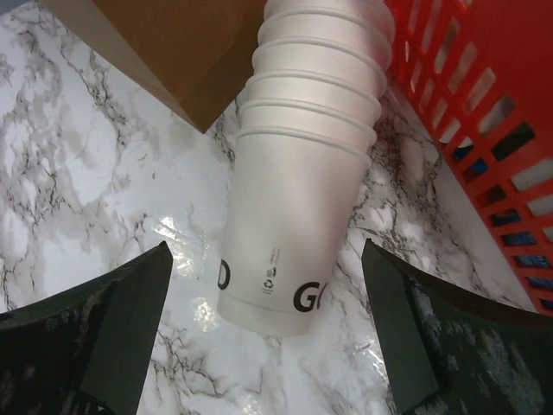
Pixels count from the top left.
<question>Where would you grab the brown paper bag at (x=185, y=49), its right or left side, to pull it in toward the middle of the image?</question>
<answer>Right.</answer>
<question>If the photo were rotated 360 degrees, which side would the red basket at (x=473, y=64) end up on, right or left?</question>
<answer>Right.</answer>
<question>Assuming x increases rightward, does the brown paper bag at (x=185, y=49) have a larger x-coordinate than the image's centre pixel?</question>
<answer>No.</answer>
